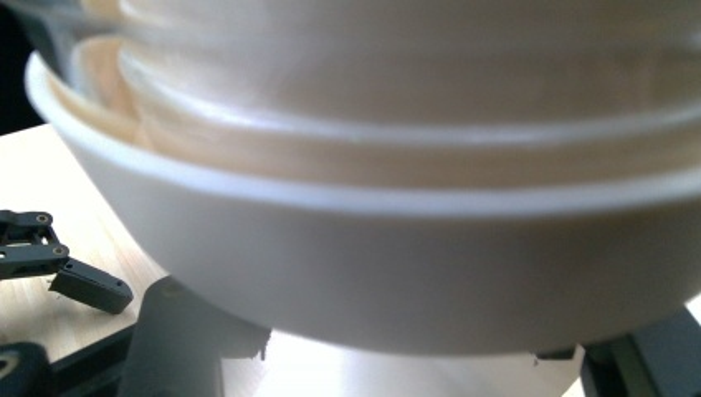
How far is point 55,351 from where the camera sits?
205 mm

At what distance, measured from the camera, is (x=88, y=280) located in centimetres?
20.6

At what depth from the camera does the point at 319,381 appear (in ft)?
0.60

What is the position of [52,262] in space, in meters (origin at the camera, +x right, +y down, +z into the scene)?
(-0.168, 0.036, 0.202)

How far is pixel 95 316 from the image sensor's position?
0.22 metres

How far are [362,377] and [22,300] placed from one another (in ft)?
0.74

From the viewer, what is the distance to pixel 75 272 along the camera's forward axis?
203 mm

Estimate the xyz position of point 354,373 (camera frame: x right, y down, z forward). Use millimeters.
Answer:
(2, 91, 186)

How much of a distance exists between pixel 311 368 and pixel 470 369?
0.268 ft

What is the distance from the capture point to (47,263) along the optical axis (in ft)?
0.66

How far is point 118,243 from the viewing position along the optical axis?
0.891ft

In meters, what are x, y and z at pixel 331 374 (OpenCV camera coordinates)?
(-0.010, 0.092, 0.186)

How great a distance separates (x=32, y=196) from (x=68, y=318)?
0.16 meters

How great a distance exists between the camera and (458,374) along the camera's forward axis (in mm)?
183

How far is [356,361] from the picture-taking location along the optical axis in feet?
0.62

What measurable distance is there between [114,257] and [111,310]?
2.29 inches
